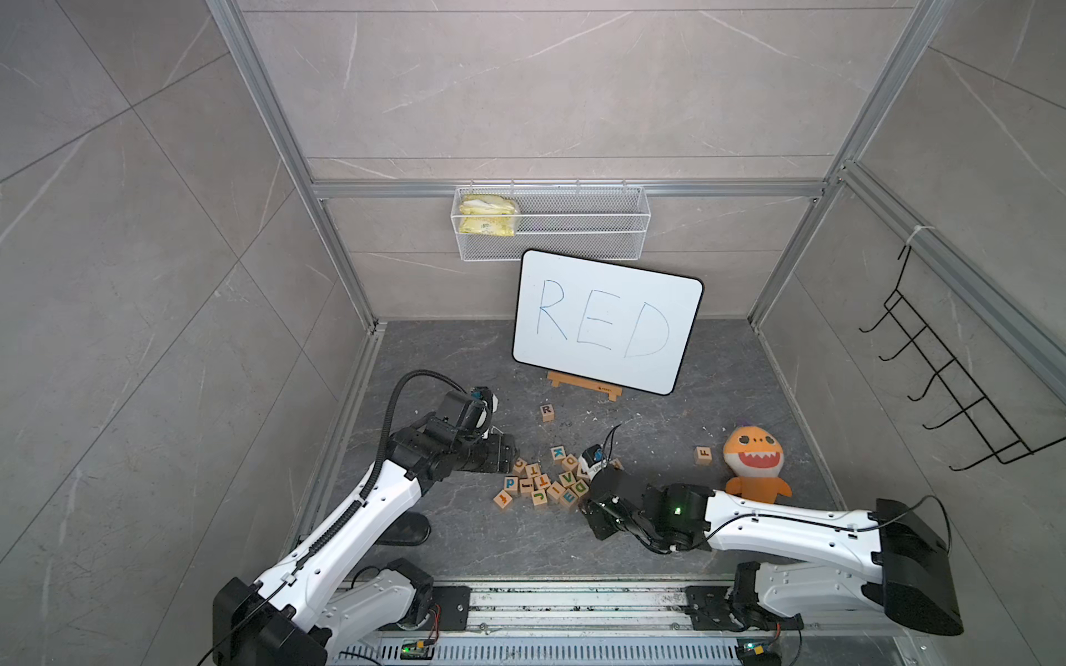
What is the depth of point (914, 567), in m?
0.405
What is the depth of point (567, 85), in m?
0.787
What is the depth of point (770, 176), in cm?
93.1
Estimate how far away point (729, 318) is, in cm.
125.1
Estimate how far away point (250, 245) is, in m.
0.774
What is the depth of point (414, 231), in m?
1.042
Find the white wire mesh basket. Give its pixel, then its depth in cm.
(496, 222), 88.8 cm
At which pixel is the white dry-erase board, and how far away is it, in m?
(579, 317), 0.981 m
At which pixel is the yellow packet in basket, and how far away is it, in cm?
(488, 216), 88.8 cm
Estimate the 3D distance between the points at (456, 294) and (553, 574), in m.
0.771
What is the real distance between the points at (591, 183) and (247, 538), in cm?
101.3
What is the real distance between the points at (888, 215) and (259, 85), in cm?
122.0
